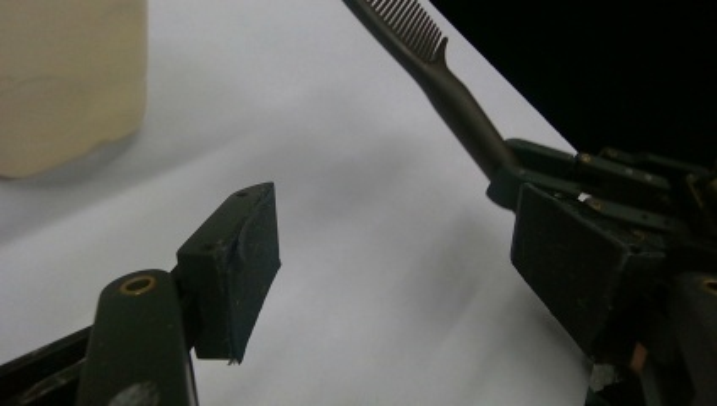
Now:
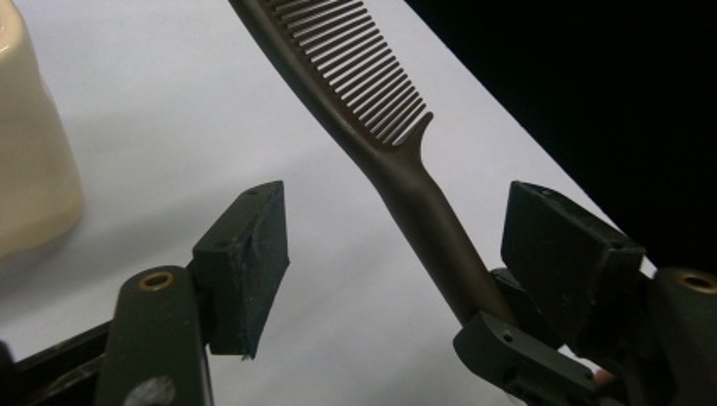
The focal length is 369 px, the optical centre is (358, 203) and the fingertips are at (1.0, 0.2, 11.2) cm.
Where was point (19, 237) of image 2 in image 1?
[106, 130]
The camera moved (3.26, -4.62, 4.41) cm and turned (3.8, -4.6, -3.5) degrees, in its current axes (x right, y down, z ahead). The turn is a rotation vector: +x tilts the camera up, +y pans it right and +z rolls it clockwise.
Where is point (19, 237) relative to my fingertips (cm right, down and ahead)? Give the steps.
In image 1: (106, 130)
Lens distortion: small
Corrected for the turn = (106, 130) rotated by (-3.8, 4.6, 3.5) degrees = (154, 145)
Shift in x = 154 - 19 = 135 px
Pixels from centre = 154 - 358 = -204 px
Depth = (focal length * move right - pixels from centre * move ahead) / shift = (369 * 3.26 - (-204) * 4.41) / 135 = (1202.94 - (-899.64)) / 135 = 2102.58 / 135 = 15.6 cm
Right of the camera ~ -14.5 cm
Down from the camera ~ 1.5 cm
From the fingertips = (right, down, depth) - fingertips = (-14.5, 1.5, 15.6) - (1.0, 0.2, 11.2) = (-15.5, 1.3, 4.4) cm
Between the fingers? no
